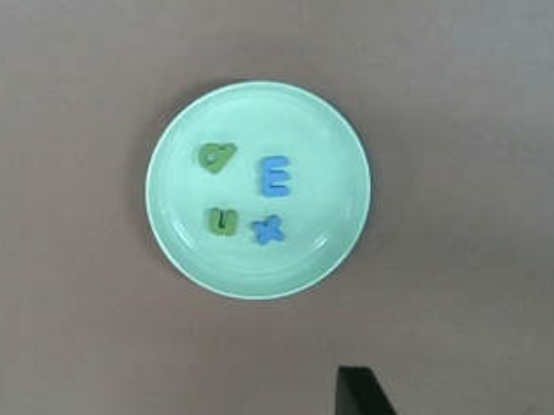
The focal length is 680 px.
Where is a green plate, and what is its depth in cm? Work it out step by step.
Location: (261, 174)
Edge pixels: (145, 189), (369, 189)
Span in the image = 369 - 145 = 224 px
Physical span ~ 20.0 cm
Distance = focal length * physical span / span in the image = 680 * 20.0 / 224 = 60.7 cm
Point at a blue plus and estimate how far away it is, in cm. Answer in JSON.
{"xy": [268, 232], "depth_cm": 62.8}
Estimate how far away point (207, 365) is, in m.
0.67
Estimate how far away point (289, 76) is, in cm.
61.3
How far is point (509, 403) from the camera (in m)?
0.67
